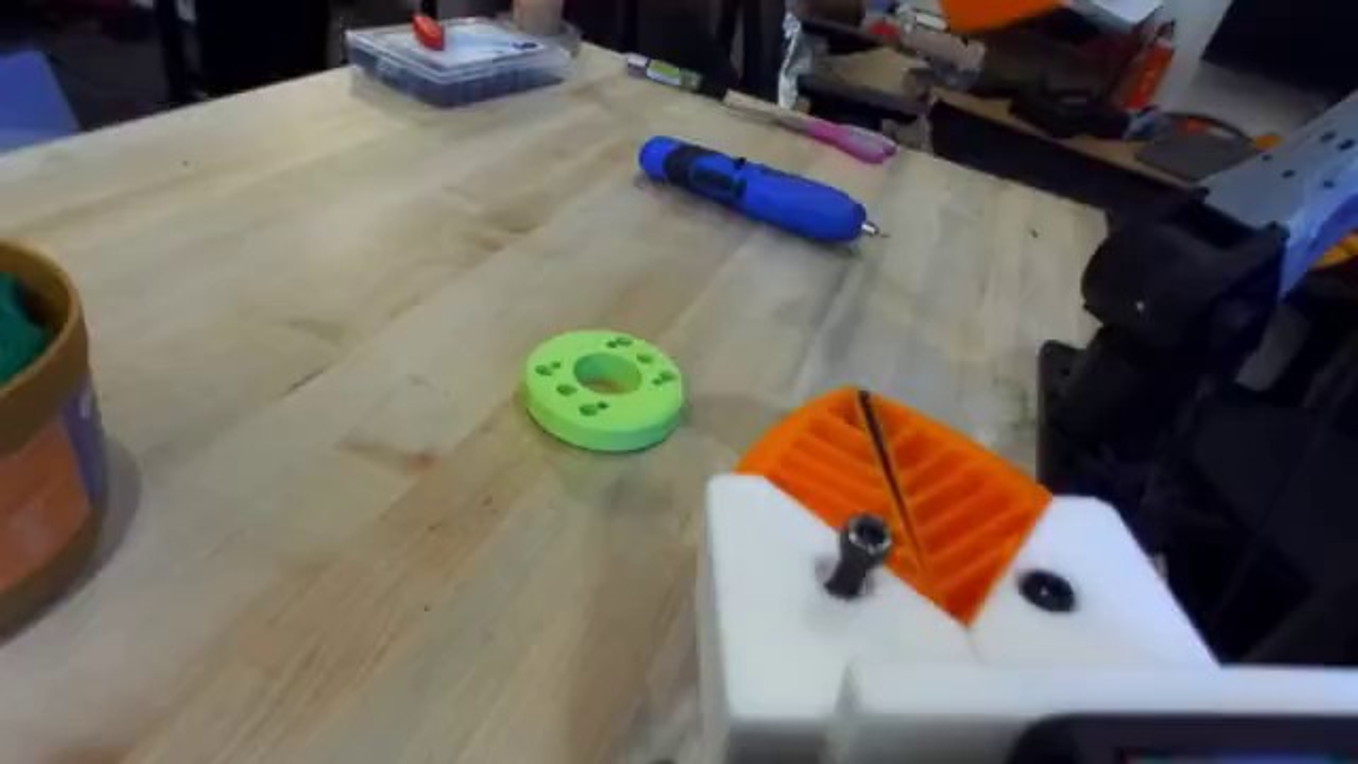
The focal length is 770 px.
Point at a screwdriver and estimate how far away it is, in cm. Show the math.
Position in the image: (756, 185)
Edges: (748, 218), (765, 165)
Size in the image = √((765 - 748)² + (218 - 165)²) = 56 px
Physical size ≈ 4.5 cm
Distance from the camera = focal length × physical size / size in the image = 770 × 4.5 / 56 = 61.9 cm
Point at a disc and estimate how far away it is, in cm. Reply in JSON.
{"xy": [601, 391], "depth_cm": 43.6}
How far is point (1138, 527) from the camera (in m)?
0.418
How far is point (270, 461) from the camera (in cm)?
35.3
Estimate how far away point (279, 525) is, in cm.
32.7
